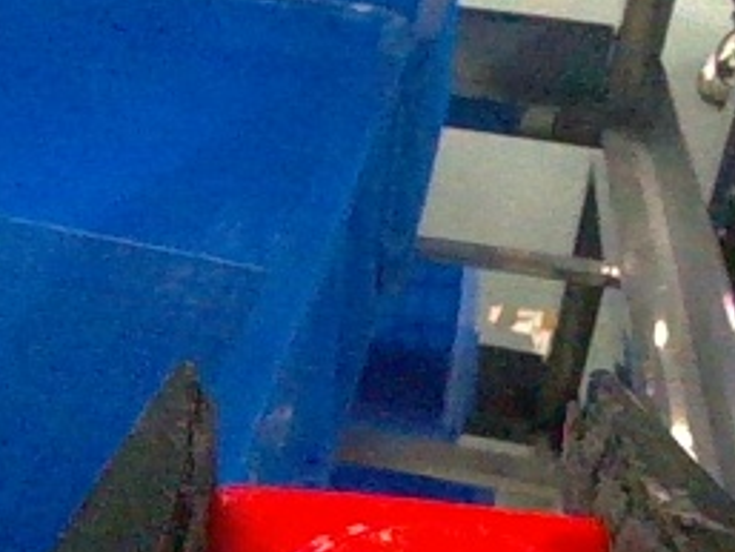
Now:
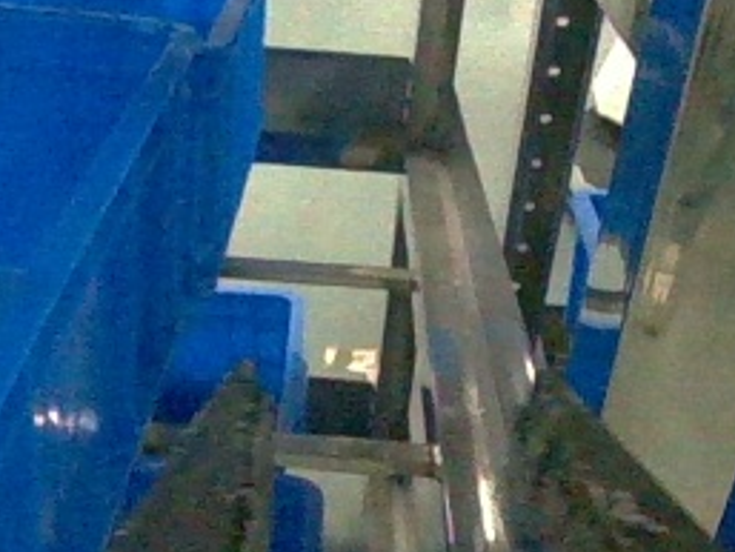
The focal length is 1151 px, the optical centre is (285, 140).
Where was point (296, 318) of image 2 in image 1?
[468, 284]
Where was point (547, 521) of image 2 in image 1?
on the gripper
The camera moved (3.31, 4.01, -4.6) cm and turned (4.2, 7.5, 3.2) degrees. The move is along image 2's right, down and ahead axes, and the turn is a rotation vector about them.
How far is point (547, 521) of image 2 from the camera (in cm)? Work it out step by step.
Match in image 1: it moves with the camera, so can't triangulate
Depth by eye: about 9.0 cm
